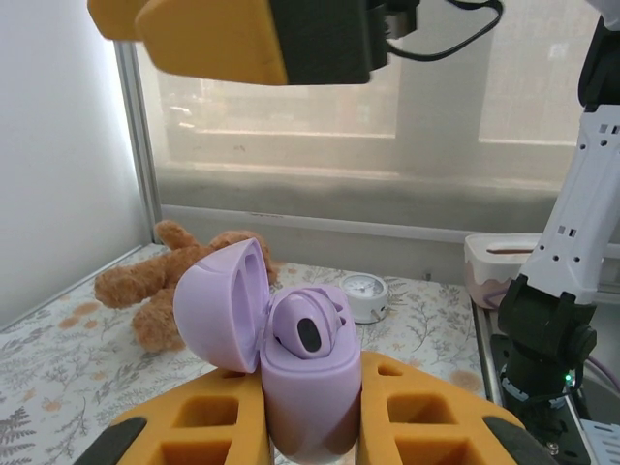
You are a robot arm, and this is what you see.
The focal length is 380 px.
How much distance lies between the spot at (572, 352) and the open lilac charging case @ (291, 349), point to point (centimeters)? A rough figure will do. Leave out the unit.
42
From where this photo was taken, how far away is the spot at (58, 71) (centimeters)? A rough figure will do. Leave out the unit.
69
Estimate depth: the open lilac charging case @ (291, 349). Answer in centimeters. A rough figure will do. Leave out the unit.
7
How far does the camera sit from the spot at (381, 72) (centimeters)? A rough figure will do. Leave out the unit.
73
what is distance of the spot at (15, 320) to the camera
Answer in centimeters. A rough figure will do. Leave out the unit.
63
